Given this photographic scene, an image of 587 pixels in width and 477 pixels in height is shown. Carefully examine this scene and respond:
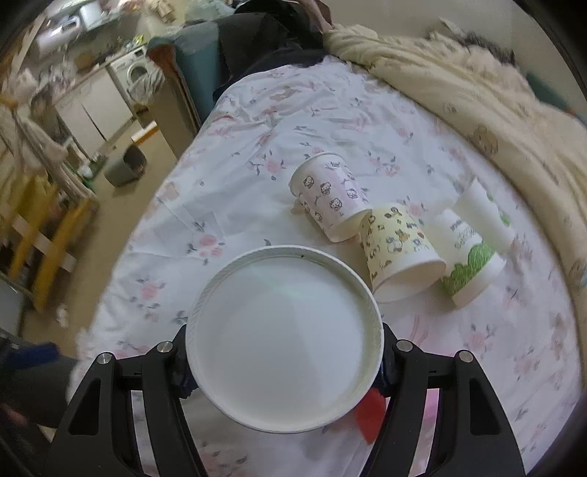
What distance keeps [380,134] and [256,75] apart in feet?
1.145

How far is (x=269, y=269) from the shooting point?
2.86 inches

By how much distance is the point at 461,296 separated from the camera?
0.148m

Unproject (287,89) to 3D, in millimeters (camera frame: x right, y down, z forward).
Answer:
(8, -329, 399)

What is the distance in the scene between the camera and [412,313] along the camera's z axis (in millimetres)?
182

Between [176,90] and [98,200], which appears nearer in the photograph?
[176,90]

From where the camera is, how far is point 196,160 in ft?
0.995

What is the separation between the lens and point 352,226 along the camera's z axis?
205 mm

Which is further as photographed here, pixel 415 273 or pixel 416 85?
pixel 416 85

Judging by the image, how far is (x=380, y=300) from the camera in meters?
0.186

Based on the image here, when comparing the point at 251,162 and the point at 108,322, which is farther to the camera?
the point at 251,162

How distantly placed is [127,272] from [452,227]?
34.1 centimetres

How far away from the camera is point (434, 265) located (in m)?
0.148

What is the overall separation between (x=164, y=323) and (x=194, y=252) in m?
0.086

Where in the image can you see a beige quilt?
[477,87]

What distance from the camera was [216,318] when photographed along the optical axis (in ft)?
0.209

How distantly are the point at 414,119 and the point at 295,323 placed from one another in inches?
17.46

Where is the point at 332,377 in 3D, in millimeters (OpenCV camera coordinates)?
(14, 39, 57)
